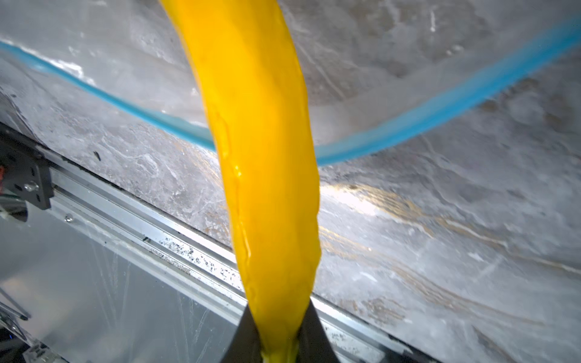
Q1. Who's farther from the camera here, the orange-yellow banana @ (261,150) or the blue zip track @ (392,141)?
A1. blue zip track

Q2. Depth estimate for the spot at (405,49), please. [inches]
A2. 4.4

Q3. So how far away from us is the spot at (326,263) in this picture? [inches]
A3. 6.8

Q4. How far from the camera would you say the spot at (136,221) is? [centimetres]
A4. 22.5

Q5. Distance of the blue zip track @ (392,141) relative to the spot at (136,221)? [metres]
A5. 0.260

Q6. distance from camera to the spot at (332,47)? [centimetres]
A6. 12.2

